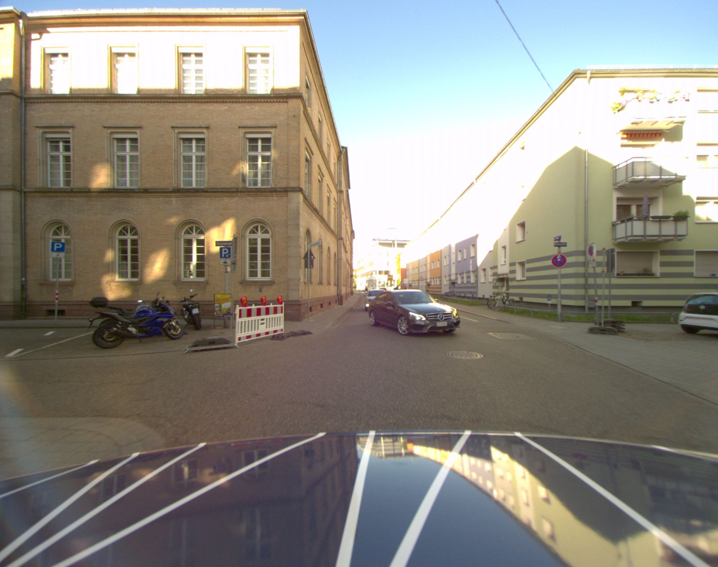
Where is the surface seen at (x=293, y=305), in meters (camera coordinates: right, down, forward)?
(-2.87, 1.01, 12.68)

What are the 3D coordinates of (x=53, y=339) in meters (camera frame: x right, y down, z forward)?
(-10.05, 1.88, 9.83)

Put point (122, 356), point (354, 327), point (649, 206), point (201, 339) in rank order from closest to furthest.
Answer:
point (122, 356)
point (201, 339)
point (354, 327)
point (649, 206)

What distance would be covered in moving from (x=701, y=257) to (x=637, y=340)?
34.5 feet

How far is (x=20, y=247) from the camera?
1345 cm

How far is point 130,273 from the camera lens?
13.5 meters

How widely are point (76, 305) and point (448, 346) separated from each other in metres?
16.2

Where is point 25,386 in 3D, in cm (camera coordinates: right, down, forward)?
(-583, 182, 524)

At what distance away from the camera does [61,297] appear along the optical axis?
1344 centimetres

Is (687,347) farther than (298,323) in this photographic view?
No

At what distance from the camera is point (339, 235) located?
991 inches

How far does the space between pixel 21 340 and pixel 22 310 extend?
17.2 ft

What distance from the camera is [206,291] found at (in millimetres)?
13554

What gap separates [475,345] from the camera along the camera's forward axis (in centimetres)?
775

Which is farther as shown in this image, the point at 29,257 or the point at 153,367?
the point at 29,257

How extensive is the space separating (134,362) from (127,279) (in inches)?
344

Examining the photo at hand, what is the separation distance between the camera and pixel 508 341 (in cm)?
846

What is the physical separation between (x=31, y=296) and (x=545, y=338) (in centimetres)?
2142

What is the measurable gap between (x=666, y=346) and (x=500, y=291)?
15.5 meters

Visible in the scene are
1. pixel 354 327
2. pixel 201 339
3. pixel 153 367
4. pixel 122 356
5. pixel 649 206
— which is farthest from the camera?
pixel 649 206

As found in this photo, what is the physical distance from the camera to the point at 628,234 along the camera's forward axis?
41.7ft

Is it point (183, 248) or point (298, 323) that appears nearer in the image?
point (298, 323)

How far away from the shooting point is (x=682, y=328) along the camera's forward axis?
9.24m
